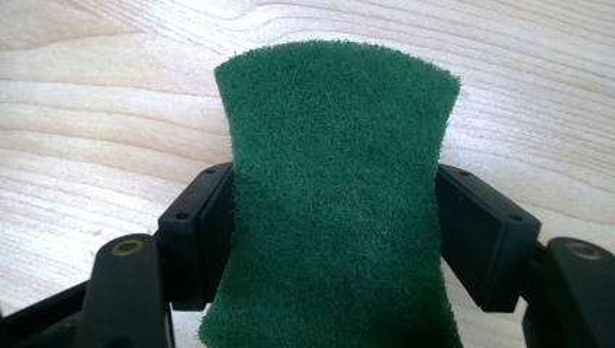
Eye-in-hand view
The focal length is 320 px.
Find the distance between the point at (506, 180) and the camera. Answer: 12.0 centimetres
Is the point at (360, 177) more distant from the camera than 6 centimetres? (yes/no) Answer: yes
Is the separation between the point at (266, 58) and the camera under 4 centimetres? (yes/no) Answer: no
Depth ordering question: the point at (460, 229) in front of the point at (164, 163) relative to the camera? (yes/no) Answer: yes
distance camera the point at (292, 68) Answer: 8.6 centimetres
depth from camera for the point at (388, 151) Answer: 8.4 centimetres
